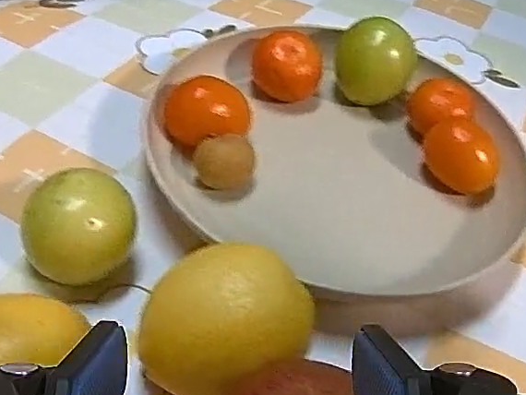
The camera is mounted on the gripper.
**Would lifting the green apple straight up in the picture leave it on the right side of the image?**
yes

**To give the green apple more sideways clearance from the small brown fruit @ <223, 162>, which way should the green apple be slid in the image, left or right?**
right

**Turned upside down by a half turn, would the image show the beige plate @ <370, 252> in its left half?**
yes

